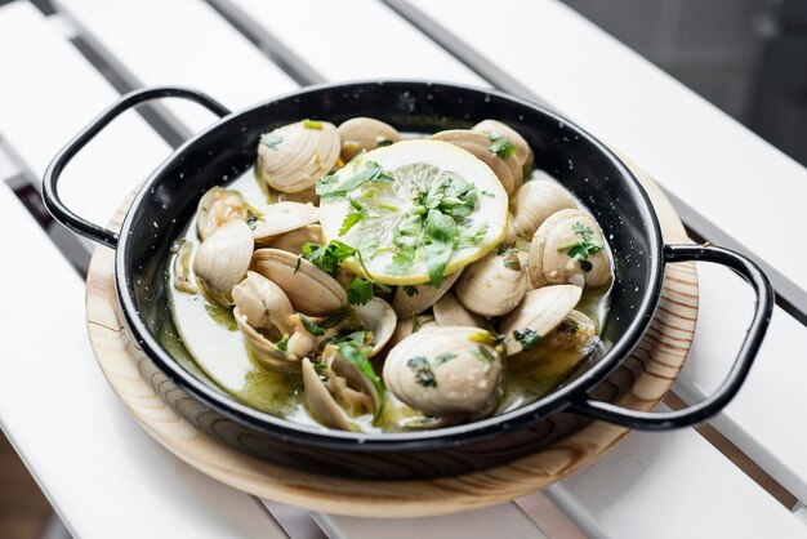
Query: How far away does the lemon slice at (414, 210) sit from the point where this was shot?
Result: 547 millimetres
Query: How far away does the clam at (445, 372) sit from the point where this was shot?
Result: 493 millimetres
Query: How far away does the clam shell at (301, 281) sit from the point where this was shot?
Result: 534 millimetres
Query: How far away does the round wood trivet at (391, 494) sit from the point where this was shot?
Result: 497 millimetres
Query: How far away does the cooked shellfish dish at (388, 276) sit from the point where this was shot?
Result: 529 millimetres
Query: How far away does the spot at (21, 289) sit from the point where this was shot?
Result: 603 millimetres
